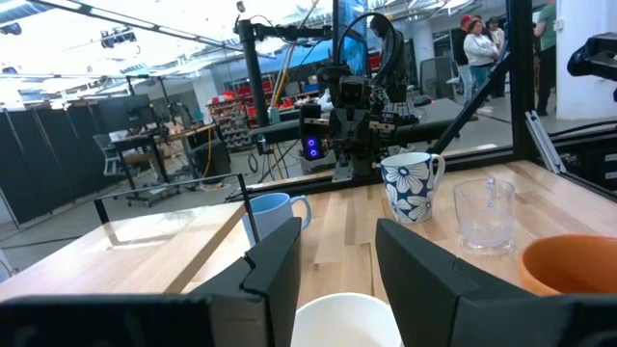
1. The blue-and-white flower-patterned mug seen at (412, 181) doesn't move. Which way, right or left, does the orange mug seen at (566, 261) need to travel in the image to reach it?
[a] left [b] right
a
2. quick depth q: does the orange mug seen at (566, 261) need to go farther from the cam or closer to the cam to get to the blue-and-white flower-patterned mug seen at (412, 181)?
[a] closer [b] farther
b
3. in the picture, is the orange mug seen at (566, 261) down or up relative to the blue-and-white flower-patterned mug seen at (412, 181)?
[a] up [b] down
b
